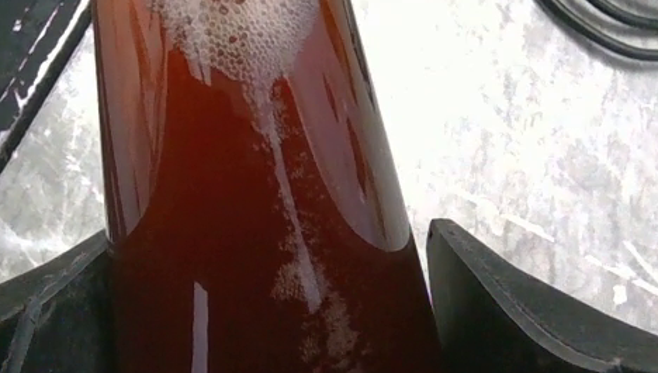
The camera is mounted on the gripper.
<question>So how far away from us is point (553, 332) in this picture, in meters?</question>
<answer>About 0.081 meters</answer>
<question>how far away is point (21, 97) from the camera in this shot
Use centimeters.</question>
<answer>About 24.2 centimeters</answer>
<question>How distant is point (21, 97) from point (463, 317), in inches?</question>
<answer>About 8.1 inches</answer>
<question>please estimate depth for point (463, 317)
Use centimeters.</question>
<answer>About 11.6 centimeters</answer>
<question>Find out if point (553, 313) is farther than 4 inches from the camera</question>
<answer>No</answer>
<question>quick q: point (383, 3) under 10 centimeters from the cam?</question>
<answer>No</answer>
